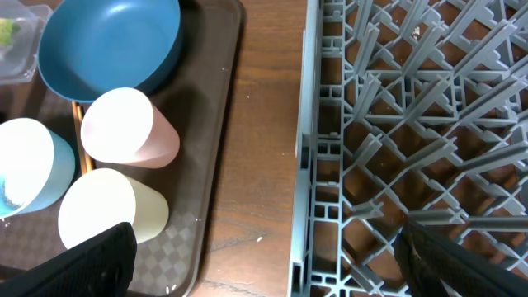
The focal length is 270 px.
(1) Direction check: does moving the brown serving tray at column 190, row 98 to the grey rack at column 444, row 108 mean going left or right in the image? Answer in JSON.
Solution: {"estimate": "right"}
(2) Measured from the grey rack at column 444, row 108, is the bowl at column 109, row 49 up or down in the camera frame? Answer in JSON.
Solution: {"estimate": "up"}
(3) In image coordinates, must the bowl at column 109, row 49 move up or down to reach the brown serving tray at column 190, row 98? Answer in JSON.
Solution: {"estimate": "down"}
(4) If the robot picked up the brown serving tray at column 190, row 98, would it need to carry it left or right to reach the bowl at column 109, row 49? Answer in JSON.
Solution: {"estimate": "left"}
